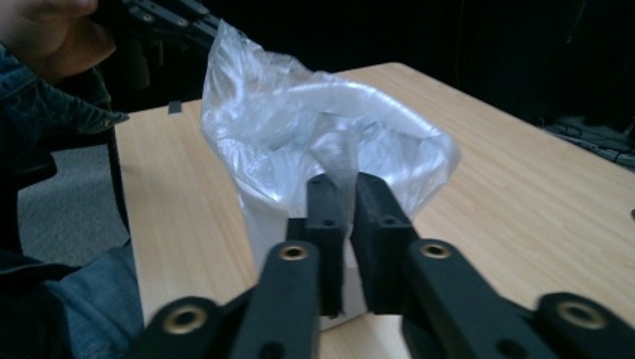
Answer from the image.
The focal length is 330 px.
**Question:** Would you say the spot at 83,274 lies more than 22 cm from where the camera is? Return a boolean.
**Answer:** True

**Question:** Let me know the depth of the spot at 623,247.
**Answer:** 33.5 cm.

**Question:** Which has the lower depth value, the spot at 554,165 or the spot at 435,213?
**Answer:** The spot at 435,213.

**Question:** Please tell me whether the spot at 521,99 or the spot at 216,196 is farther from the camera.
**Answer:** The spot at 521,99.

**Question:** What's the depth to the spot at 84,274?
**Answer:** 37.2 cm.

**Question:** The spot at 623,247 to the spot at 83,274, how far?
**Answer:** 58.9 cm.

